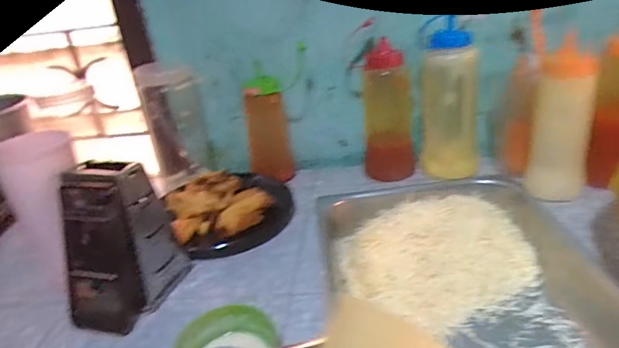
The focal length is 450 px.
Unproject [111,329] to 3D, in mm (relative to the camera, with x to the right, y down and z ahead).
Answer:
(-227, 178, 517)

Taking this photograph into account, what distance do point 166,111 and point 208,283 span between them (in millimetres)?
335

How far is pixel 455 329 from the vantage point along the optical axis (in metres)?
0.456

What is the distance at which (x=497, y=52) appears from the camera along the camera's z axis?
0.727 m

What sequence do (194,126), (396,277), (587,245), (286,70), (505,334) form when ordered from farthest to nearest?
(194,126) > (286,70) > (587,245) > (396,277) > (505,334)

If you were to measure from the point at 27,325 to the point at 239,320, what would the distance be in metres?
0.269

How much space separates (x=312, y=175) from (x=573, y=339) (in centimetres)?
45.7

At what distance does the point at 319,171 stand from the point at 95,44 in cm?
45.7

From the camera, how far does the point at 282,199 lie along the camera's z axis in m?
0.692

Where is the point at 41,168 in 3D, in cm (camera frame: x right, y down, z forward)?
(-34.6, -0.7, 58.1)

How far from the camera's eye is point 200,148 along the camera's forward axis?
79.8 centimetres

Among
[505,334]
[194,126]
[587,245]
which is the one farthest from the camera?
[194,126]

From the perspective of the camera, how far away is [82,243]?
499 millimetres

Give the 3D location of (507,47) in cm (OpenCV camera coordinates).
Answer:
(31.8, -20.2, 72.2)

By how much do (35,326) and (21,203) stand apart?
0.511 feet

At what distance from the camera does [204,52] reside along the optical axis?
2.509 feet

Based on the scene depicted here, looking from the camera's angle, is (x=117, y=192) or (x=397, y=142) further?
(x=397, y=142)

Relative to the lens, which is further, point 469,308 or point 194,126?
point 194,126

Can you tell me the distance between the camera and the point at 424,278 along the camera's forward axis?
0.475 meters

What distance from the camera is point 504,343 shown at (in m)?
0.429

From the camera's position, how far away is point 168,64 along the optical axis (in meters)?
0.754

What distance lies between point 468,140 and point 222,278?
0.422 m
